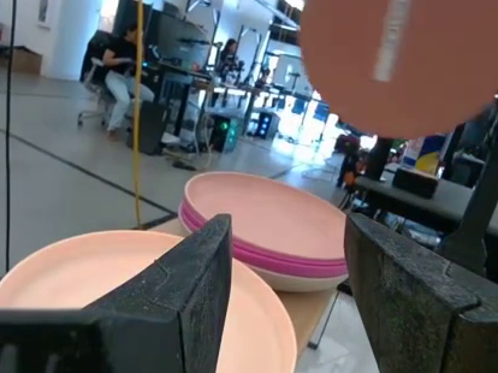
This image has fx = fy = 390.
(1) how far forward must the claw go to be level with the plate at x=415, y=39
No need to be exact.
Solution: 0.22 m.
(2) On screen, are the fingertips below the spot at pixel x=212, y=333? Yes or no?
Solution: No.
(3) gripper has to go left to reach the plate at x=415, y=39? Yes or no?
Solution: No.
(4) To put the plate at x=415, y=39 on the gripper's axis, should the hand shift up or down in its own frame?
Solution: Up.
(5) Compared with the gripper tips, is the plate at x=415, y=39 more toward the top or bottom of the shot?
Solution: Top.
